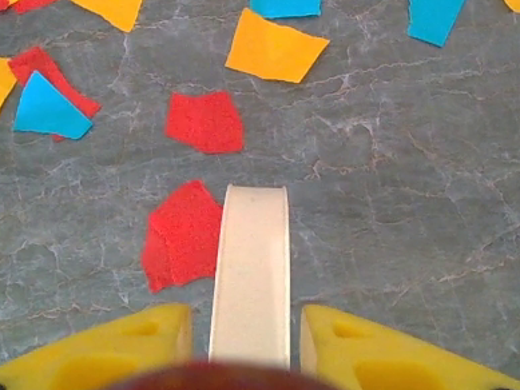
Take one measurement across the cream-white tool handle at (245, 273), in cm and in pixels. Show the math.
Actual size: about 2.3 cm
Edge pixels: (215, 271), (289, 277)
Size in the image = sqrt((289 - 215)^2 + (277 - 271)^2) = 74 px
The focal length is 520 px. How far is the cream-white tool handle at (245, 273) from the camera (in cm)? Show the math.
Distance from the camera = focal length * actual size / size in the image = 520 * 2.3 / 74 = 16.2 cm
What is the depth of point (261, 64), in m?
0.311
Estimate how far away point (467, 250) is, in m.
0.259
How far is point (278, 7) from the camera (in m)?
0.328
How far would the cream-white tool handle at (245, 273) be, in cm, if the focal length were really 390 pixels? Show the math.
Distance from the camera = focal length * actual size / size in the image = 390 * 2.3 / 74 = 12.1 cm
